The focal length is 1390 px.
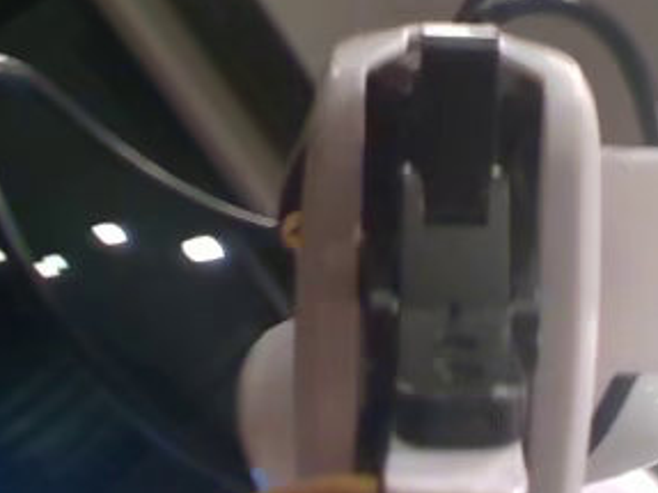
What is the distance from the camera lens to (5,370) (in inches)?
96.32

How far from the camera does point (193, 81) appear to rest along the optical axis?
2.10 meters

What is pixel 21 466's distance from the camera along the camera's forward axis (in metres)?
2.46

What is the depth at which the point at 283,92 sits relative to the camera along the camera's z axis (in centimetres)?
214.5

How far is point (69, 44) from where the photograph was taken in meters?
2.20

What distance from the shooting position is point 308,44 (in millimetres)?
2159

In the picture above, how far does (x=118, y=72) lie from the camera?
7.263 ft
